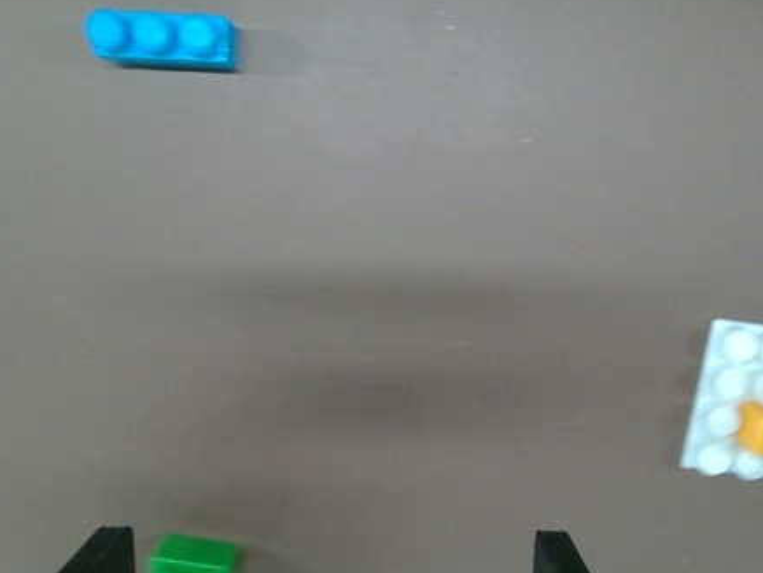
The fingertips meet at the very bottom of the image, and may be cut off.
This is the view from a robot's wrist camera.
Should the jaws be shifted right to match up with the blue brick?
[A] No
[B] Yes
Answer: A
What's the forward offset of the blue brick from the fingertips along the tool axis?
[A] 65.9 centimeters
[B] 32.6 centimeters
Answer: B
How much do I need to move up or down, in my own frame, to center the gripper on the blue brick?
[A] 21.0 centimeters up
[B] 21.0 centimeters down
Answer: A
